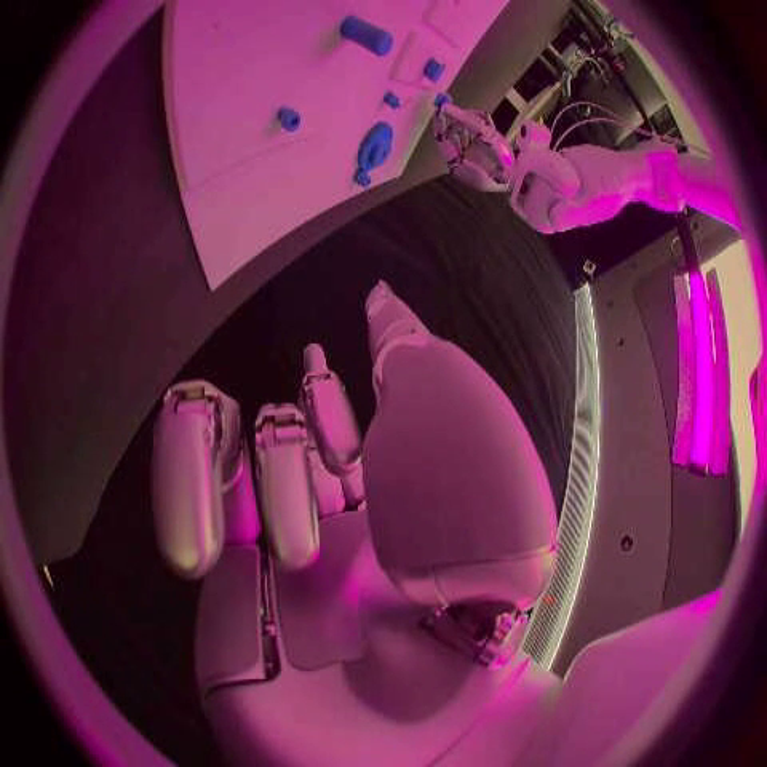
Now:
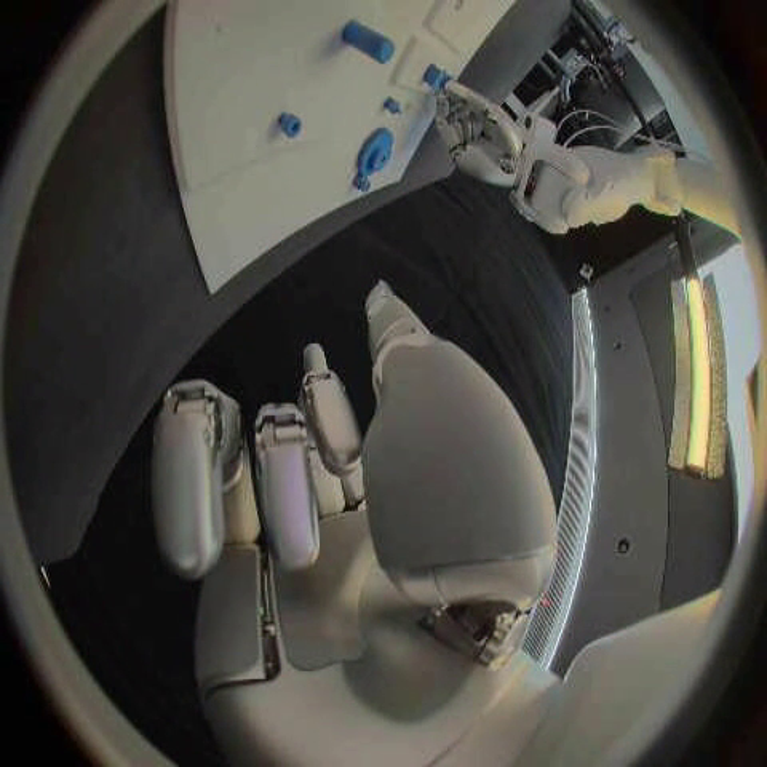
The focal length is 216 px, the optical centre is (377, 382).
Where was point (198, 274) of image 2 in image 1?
[199, 271]
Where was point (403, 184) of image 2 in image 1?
[404, 180]
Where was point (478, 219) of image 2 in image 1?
[480, 216]
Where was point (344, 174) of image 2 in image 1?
[344, 169]
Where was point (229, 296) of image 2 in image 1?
[229, 294]
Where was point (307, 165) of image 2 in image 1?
[307, 160]
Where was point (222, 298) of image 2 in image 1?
[222, 296]
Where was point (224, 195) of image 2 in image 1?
[222, 191]
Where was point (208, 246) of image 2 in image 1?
[207, 244]
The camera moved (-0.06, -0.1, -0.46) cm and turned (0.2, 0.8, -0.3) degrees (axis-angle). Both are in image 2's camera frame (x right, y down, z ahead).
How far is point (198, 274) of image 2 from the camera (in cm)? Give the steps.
In image 1: (199, 271)
Lens distortion: too large to triangulate
Depth by eye ≈ 15.8 cm
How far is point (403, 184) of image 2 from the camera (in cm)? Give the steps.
In image 1: (404, 180)
Lens distortion: too large to triangulate
Depth by eye ≈ 40.8 cm
